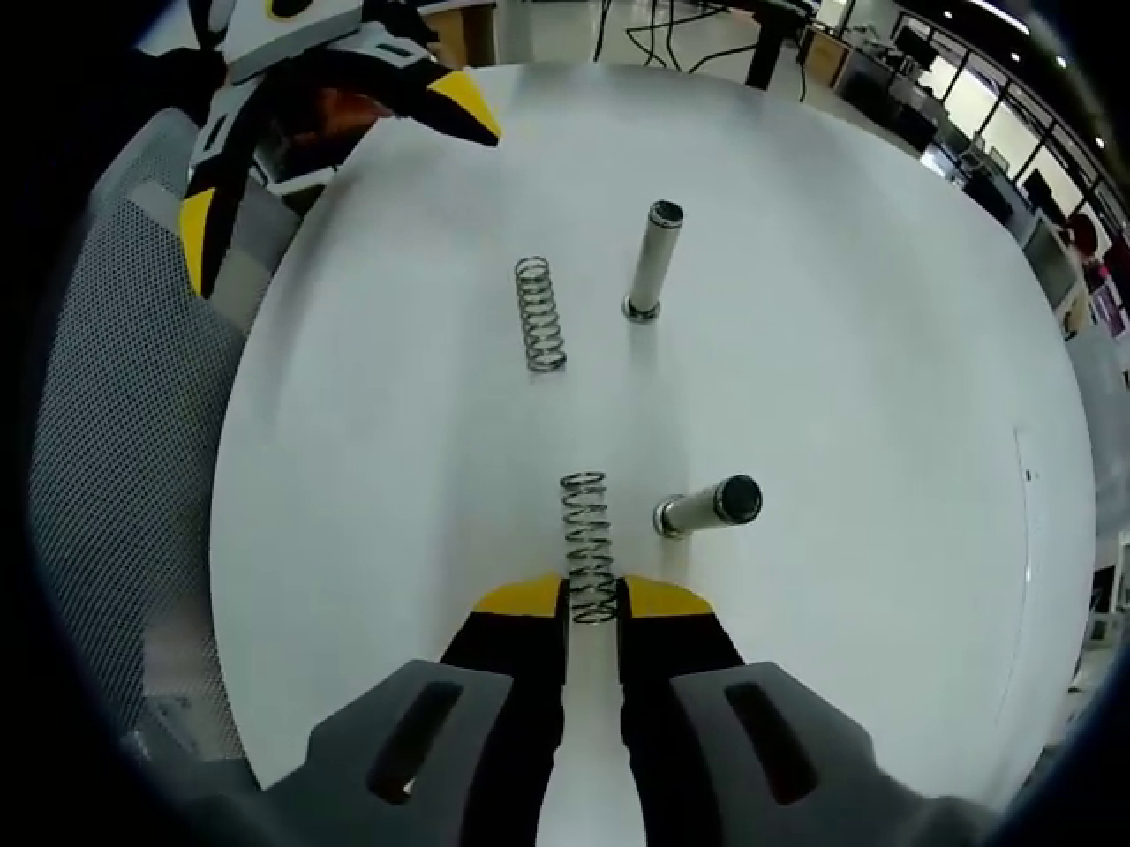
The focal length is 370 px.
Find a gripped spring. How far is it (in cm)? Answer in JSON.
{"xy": [583, 512], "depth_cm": 12.9}
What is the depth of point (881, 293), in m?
0.174
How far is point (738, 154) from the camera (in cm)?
21.5
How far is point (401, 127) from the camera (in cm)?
22.9
